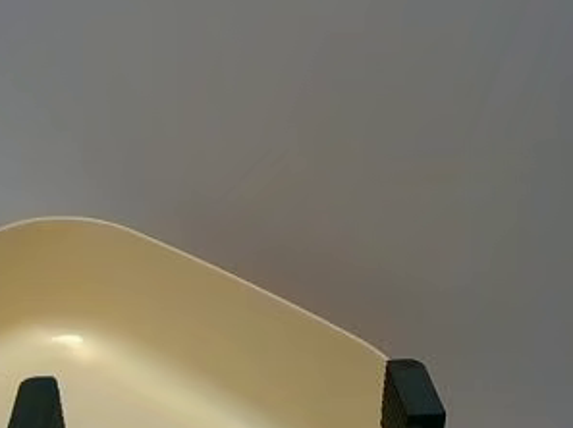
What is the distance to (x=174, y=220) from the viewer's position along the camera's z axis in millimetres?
463

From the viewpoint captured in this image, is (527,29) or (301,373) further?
(301,373)

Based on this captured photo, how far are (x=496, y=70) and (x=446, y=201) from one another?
66 millimetres

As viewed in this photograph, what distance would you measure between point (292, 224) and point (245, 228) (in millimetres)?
31

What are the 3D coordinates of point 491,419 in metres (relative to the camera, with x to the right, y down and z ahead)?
(0.103, 0.105, 0.395)

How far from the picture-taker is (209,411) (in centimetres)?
41.8

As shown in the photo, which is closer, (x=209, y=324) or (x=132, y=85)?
(x=209, y=324)

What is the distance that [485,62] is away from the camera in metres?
0.350

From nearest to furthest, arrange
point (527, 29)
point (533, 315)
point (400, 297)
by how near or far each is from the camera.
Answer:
1. point (527, 29)
2. point (533, 315)
3. point (400, 297)

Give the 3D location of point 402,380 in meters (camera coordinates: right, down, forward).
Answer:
(0.026, 0.038, 0.173)

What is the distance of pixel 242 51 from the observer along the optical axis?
1.338 ft

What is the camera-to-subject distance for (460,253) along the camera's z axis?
379 millimetres

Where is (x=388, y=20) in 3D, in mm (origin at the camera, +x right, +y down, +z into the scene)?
(47, -91, 366)

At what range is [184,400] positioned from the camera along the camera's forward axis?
42.3cm

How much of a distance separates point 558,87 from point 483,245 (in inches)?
3.17

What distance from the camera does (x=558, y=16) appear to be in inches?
13.03

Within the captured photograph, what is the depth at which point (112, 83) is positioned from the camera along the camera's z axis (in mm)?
458

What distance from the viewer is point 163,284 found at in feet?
1.384

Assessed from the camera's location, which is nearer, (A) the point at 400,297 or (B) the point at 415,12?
(B) the point at 415,12

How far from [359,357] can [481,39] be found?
0.158 meters

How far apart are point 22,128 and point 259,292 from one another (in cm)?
22.7

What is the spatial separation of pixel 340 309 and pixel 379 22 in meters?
0.154

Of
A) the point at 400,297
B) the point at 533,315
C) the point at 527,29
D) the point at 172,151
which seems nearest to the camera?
the point at 527,29
